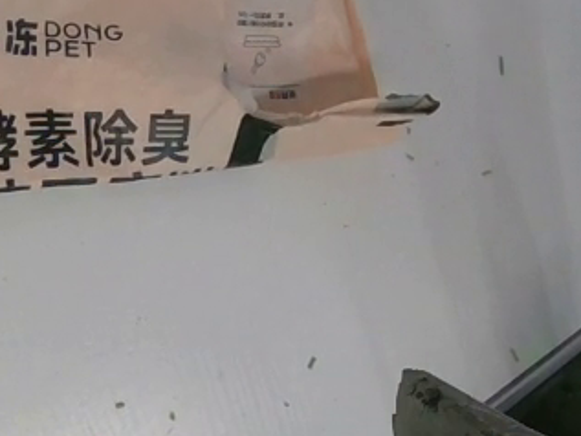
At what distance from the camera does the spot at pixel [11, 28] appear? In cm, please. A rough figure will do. 29
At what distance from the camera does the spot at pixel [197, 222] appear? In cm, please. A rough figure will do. 37
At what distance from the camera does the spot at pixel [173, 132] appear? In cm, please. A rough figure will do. 34
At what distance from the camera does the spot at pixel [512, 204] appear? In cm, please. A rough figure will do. 53
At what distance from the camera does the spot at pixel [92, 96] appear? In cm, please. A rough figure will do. 32
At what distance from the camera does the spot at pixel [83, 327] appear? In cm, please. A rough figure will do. 32
